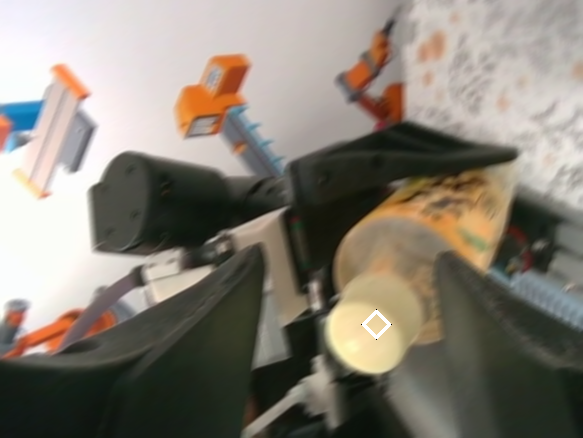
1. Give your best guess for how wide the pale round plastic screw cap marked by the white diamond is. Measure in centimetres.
A grasp on the pale round plastic screw cap marked by the white diamond requires a jaw opening of about 3.1 cm.
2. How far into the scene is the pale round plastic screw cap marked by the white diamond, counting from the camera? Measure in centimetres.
The pale round plastic screw cap marked by the white diamond appears at a camera distance of 18.0 cm.
